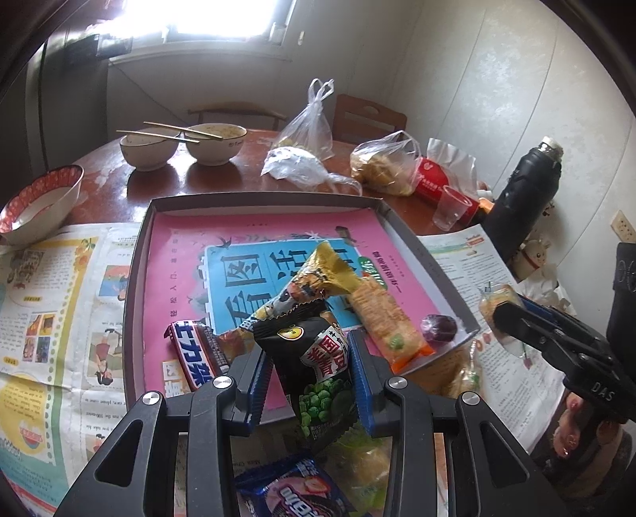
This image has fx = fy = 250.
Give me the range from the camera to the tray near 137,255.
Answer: around 6.7 in
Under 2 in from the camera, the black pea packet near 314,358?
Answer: nope
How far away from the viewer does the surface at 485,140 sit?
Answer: around 28.0 in
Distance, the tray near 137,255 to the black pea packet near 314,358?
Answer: around 6.8 in
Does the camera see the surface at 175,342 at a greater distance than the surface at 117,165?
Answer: nope
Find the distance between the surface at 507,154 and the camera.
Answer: around 25.1 in
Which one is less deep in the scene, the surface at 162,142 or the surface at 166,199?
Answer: the surface at 166,199
